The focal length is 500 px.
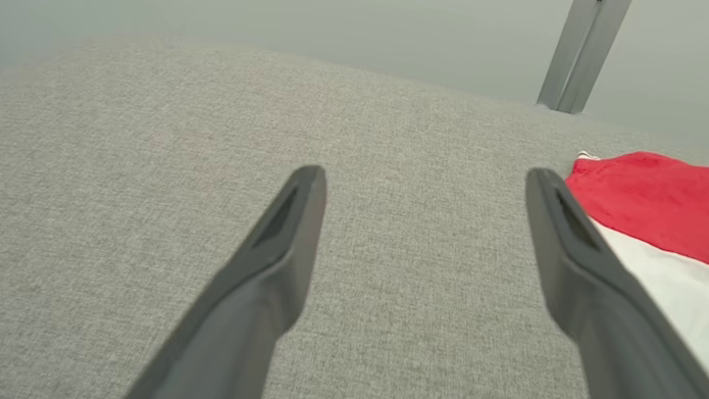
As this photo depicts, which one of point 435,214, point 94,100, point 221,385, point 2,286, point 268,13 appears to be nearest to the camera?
point 221,385

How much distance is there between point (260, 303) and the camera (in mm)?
80

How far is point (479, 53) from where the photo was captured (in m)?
0.716

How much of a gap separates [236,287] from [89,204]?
0.225 metres

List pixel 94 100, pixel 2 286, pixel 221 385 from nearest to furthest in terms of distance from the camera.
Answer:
pixel 221 385 → pixel 2 286 → pixel 94 100

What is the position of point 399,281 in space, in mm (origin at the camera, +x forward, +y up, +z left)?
(248, -40, -22)

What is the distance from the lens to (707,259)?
255mm

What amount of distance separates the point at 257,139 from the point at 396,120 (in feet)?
0.342

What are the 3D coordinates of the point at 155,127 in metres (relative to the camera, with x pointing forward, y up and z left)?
(0.330, 0.047, 0.127)

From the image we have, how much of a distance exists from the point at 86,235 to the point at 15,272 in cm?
3.2

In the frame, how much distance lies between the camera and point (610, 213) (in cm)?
29.1

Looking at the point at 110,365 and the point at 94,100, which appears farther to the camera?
the point at 94,100

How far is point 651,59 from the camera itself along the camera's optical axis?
671 millimetres

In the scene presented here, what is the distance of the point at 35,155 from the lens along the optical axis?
29.9 cm

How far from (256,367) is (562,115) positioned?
42.3 centimetres

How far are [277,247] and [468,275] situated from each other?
0.187 metres

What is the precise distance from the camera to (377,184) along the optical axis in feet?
0.997

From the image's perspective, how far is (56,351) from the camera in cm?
20.9

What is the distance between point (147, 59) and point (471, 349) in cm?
34.3

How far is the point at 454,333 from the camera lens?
22.9 centimetres

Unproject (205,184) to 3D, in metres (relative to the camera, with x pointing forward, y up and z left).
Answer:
(0.289, 0.009, 0.083)

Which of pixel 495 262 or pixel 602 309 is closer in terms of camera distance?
pixel 602 309

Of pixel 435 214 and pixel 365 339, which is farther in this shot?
pixel 435 214
